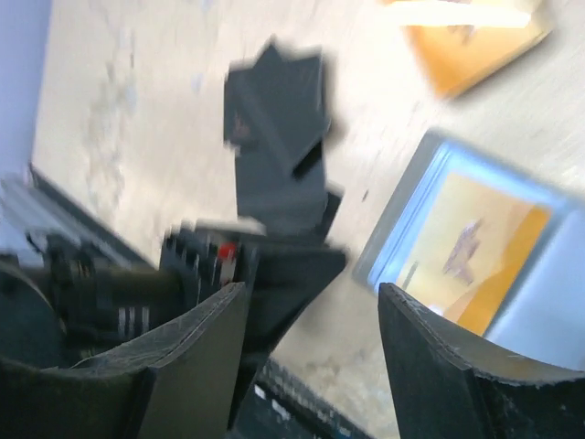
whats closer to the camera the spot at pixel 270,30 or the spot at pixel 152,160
the spot at pixel 270,30
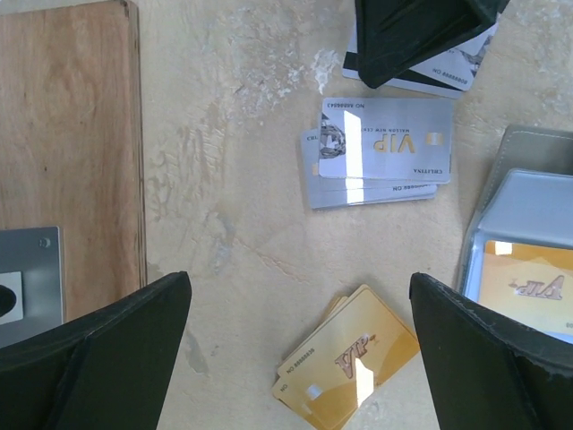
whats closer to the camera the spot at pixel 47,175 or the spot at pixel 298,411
the spot at pixel 298,411
